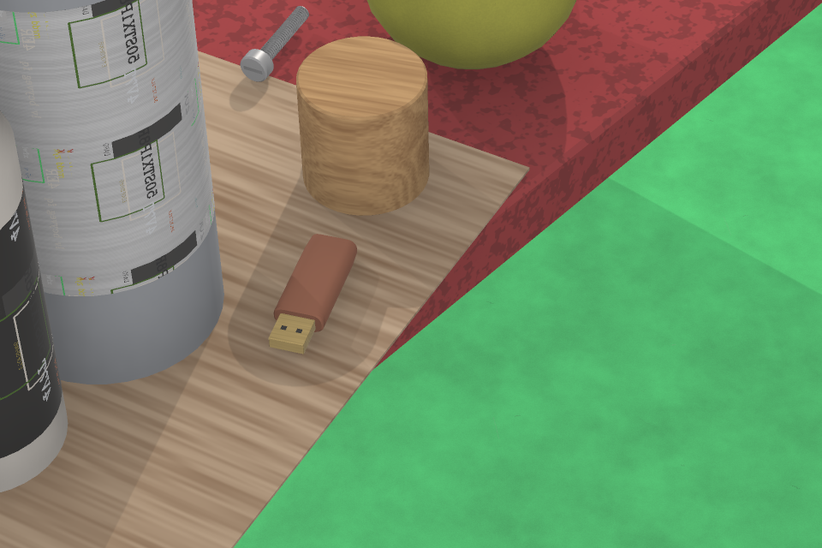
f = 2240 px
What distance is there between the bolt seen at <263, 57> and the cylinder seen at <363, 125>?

My estimate is 0.091 m.

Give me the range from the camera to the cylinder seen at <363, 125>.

Approximately 0.746 m.

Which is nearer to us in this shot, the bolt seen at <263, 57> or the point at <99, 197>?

The point at <99, 197> is the nearer one.

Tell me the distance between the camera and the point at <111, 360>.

The camera is 0.713 m from the point at <111, 360>.

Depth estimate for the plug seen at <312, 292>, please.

The camera is 0.737 m from the plug seen at <312, 292>.

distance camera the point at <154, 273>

0.695 m from the camera.

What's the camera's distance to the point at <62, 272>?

0.686 m or so.

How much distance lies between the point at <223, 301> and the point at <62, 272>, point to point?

0.076 m or so.

